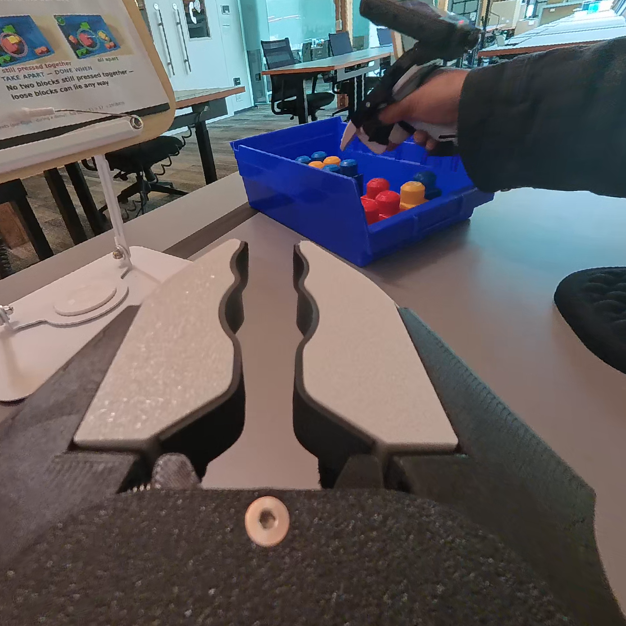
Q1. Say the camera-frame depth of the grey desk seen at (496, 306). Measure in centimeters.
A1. 33.7

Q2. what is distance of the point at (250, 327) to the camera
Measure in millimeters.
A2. 330

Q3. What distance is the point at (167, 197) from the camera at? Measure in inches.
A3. 106.6

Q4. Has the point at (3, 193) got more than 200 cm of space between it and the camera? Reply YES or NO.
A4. NO

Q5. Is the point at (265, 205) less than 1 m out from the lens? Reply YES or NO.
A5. YES

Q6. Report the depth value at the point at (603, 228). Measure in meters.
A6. 0.436

